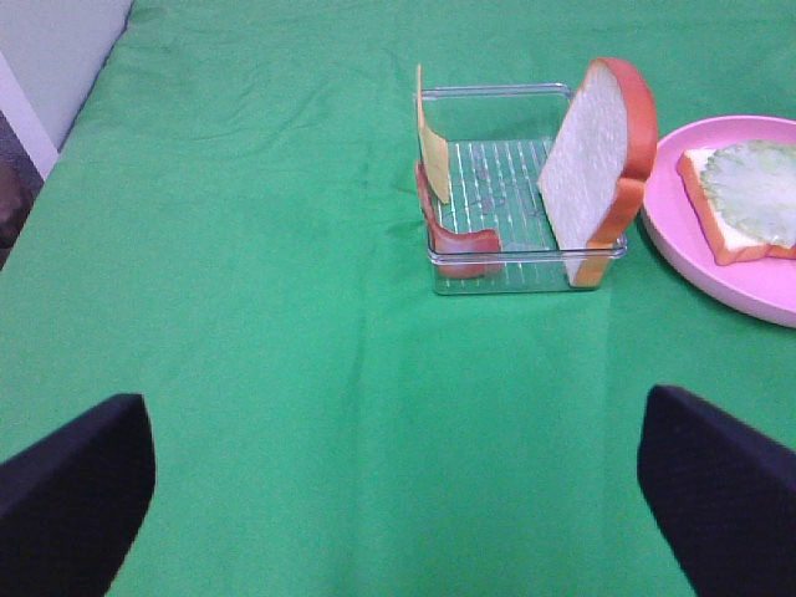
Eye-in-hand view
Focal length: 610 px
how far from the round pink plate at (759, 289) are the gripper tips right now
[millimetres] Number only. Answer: 411
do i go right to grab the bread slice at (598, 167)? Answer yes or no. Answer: yes
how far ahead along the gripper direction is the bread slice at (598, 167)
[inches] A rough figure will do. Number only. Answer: 12
